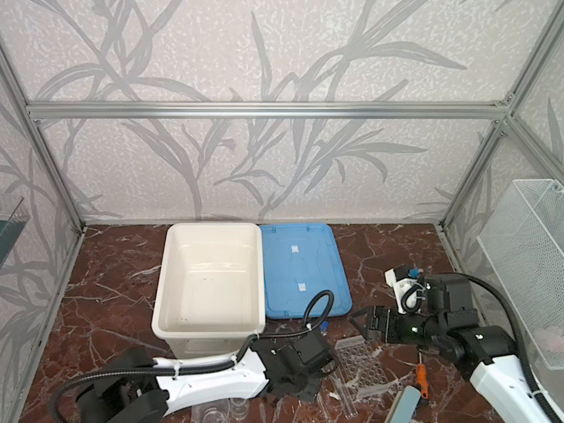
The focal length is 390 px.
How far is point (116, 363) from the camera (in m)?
0.483
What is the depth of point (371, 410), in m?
0.867
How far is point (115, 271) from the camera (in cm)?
112.1
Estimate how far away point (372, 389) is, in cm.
88.4
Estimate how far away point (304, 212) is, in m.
1.257
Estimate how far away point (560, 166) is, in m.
0.835
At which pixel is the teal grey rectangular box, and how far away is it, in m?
(404, 407), 0.815 m
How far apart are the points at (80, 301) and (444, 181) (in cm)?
111.5
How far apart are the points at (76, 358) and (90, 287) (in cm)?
21.2
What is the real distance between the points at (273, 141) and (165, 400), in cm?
79.8
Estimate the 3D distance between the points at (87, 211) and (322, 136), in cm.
76.3
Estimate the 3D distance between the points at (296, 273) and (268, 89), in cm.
49.2
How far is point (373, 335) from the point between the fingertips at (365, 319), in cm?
9.2
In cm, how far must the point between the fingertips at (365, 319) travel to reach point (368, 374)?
16.9
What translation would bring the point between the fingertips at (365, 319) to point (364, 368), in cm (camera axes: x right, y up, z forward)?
3.1, -13.1, 10.7
